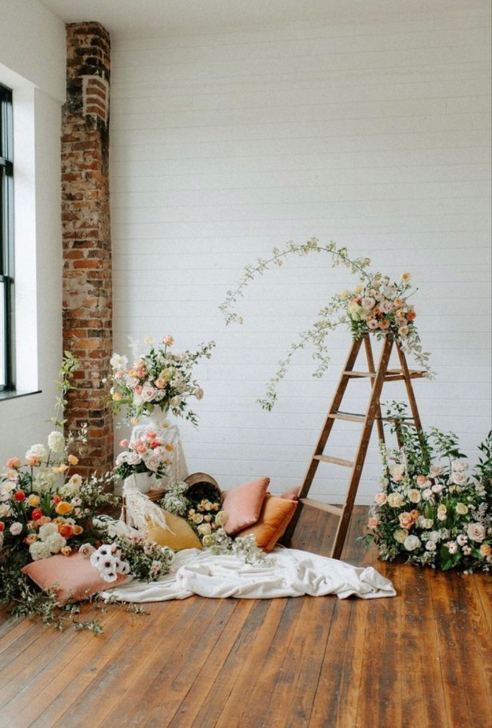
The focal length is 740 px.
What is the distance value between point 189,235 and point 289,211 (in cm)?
85

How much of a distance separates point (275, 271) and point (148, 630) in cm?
327

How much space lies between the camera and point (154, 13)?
224 inches

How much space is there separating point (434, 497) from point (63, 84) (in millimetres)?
4243

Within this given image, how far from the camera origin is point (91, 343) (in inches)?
238

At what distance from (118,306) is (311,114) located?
87.3 inches

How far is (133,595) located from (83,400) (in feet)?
8.00

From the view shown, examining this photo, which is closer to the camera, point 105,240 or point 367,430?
point 367,430

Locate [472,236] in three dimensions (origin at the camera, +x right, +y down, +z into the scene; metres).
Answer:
(1.75, -0.99, 5.73)

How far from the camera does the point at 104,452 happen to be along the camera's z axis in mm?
6090

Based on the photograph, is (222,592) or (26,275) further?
(26,275)

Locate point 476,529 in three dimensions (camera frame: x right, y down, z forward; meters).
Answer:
(1.34, 0.96, 4.30)

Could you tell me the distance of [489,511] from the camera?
14.8 ft

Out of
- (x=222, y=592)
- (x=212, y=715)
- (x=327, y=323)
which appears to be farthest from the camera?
(x=327, y=323)

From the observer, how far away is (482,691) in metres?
2.96

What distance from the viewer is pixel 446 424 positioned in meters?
5.81

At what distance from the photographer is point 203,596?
4.00 meters

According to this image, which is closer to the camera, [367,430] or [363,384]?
[367,430]

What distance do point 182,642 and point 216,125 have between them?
4.15 metres

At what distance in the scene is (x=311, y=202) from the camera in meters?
5.94

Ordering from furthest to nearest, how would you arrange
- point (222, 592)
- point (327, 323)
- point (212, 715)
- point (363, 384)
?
point (363, 384) > point (327, 323) > point (222, 592) > point (212, 715)

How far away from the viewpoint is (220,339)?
609cm

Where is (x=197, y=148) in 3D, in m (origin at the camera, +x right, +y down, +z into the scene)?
(-0.40, -1.76, 6.07)
